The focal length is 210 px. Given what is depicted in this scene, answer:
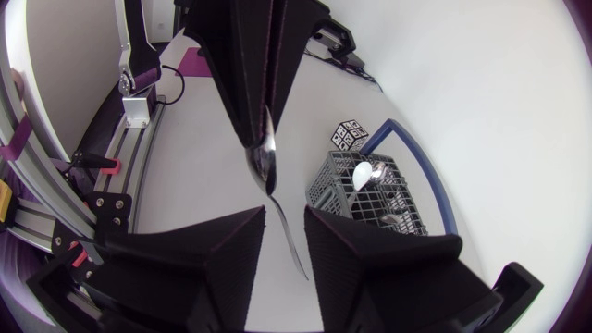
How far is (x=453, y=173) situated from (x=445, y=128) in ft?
0.563

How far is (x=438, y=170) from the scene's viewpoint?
64.2cm

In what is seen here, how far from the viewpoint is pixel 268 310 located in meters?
0.249

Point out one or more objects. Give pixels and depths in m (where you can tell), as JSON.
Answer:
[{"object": "small patterned cube", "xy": [350, 136], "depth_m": 0.491}, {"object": "metal spoon", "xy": [262, 166]}]

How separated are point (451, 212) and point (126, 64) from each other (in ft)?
1.758

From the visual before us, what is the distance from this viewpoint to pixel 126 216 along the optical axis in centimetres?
23.3

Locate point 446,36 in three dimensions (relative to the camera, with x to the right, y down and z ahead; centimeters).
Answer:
(62.7, -47.2, 55.1)

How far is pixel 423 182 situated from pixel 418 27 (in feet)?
2.240

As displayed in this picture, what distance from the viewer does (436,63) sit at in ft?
2.059

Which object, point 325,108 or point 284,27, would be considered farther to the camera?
point 325,108

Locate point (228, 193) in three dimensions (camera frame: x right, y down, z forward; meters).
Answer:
(-0.105, 0.068, 0.363)

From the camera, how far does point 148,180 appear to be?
32.5 centimetres

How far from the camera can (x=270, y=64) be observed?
8.8cm

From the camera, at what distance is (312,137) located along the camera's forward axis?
1.740 feet

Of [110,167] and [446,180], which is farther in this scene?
[446,180]

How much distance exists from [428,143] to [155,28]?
9.857ft

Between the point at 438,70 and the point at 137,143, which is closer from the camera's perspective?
the point at 137,143

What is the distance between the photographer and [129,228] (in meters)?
0.228
